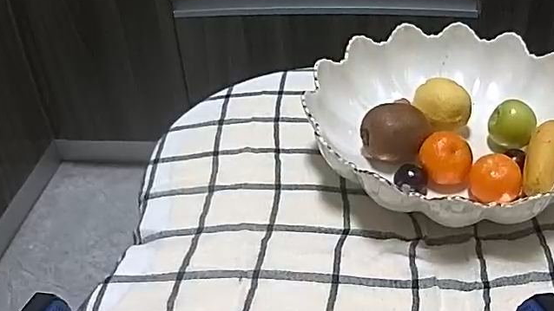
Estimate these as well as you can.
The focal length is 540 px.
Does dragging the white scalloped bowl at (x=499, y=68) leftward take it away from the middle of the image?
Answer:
no
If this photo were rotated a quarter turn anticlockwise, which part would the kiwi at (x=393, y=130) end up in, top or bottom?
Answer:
top
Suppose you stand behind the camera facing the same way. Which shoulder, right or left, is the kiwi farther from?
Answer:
left
